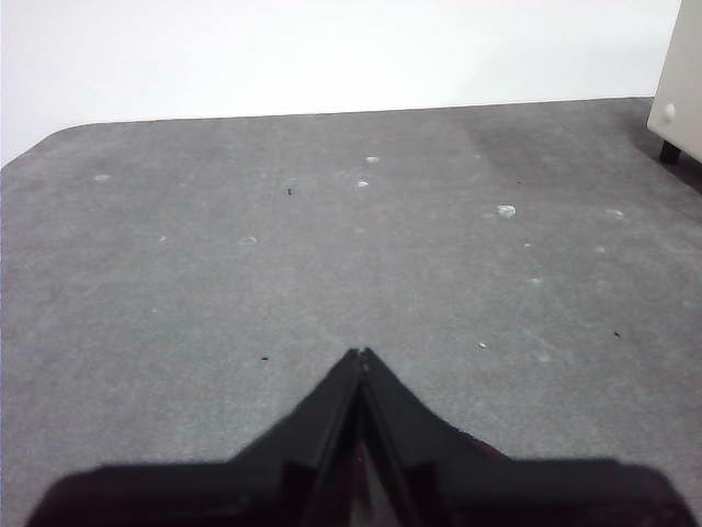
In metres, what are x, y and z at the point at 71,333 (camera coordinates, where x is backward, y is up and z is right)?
(-0.330, -0.045, -0.189)

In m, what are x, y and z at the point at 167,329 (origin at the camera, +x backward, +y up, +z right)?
(-0.329, -0.043, -0.127)

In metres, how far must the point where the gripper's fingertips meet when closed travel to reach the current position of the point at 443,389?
0.170

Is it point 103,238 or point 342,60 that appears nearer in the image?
point 103,238

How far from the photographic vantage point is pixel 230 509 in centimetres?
5.2

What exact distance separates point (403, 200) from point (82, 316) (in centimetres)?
28.9

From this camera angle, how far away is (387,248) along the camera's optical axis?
1.345ft

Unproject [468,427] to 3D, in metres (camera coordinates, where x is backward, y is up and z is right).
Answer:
(-0.259, -0.085, 0.057)

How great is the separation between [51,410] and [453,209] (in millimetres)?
347

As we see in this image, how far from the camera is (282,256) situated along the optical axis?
0.404 m

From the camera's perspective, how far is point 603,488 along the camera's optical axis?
53 mm

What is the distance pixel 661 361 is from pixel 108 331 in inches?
13.64

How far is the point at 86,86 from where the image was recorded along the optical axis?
68.6cm

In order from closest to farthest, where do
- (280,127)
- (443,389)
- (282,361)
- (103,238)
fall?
1. (443,389)
2. (282,361)
3. (103,238)
4. (280,127)

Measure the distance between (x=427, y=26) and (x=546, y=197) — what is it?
335 mm

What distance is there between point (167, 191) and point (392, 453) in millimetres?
489

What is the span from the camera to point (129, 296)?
361 mm

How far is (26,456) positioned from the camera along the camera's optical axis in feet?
0.823

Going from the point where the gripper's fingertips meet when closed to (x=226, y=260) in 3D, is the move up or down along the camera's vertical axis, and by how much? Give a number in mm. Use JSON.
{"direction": "up", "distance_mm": 33}

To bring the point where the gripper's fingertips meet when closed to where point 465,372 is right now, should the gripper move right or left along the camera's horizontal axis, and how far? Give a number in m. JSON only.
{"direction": "right", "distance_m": 0.061}

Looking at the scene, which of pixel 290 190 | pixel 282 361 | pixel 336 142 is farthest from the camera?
pixel 336 142

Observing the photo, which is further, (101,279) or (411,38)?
(411,38)

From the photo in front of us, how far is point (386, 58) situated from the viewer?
696 mm

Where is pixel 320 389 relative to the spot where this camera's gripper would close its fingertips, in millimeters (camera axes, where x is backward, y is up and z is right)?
(18, 3, -9)

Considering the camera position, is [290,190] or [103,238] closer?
[103,238]

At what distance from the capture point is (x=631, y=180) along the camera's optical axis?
0.505m

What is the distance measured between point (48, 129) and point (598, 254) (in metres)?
0.732
